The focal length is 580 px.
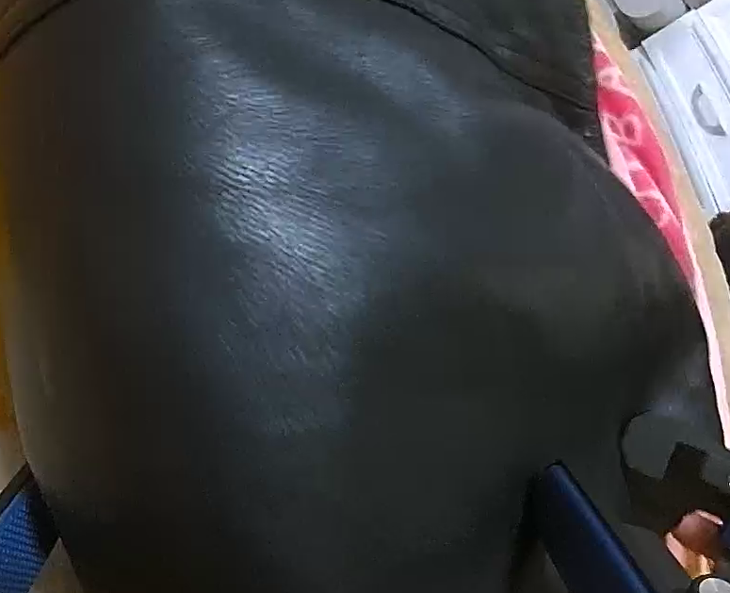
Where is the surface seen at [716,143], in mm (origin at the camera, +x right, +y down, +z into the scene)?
(869, -371, 1204)

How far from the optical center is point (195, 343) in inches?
2.81

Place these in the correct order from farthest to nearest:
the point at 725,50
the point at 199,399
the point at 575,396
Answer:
the point at 725,50, the point at 575,396, the point at 199,399

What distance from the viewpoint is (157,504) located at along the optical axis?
72 millimetres

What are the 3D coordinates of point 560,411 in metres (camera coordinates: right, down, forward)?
(0.042, 0.024, 0.117)

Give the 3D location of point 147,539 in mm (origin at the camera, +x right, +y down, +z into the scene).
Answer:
(-30, 34, 73)

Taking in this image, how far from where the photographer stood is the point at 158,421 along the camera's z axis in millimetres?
71

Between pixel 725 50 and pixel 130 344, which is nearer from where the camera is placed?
pixel 130 344

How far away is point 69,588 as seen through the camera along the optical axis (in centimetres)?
10.8

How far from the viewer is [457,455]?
9.3 centimetres

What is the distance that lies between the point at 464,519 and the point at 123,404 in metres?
0.058

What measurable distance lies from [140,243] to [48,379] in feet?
0.087

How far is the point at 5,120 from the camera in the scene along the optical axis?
80 mm

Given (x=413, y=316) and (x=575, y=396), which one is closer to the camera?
(x=413, y=316)

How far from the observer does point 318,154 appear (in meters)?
0.085

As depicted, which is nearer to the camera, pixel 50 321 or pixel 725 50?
pixel 50 321

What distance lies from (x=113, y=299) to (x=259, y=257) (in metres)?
0.020

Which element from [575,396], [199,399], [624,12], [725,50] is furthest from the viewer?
[624,12]

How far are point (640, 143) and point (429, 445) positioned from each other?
0.474 meters

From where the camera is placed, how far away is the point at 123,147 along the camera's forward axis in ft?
0.241

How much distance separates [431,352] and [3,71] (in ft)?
0.282

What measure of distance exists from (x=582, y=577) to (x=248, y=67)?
0.099 m

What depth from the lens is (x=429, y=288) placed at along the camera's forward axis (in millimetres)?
92
